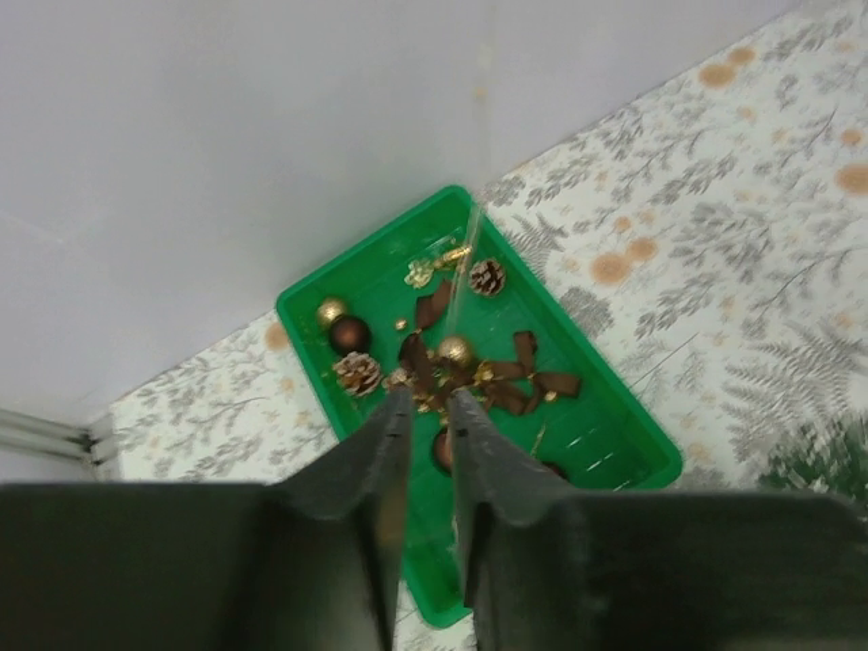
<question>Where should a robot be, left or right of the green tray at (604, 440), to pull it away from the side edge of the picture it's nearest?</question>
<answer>left</answer>
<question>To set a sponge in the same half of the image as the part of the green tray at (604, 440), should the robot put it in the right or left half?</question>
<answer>right</answer>
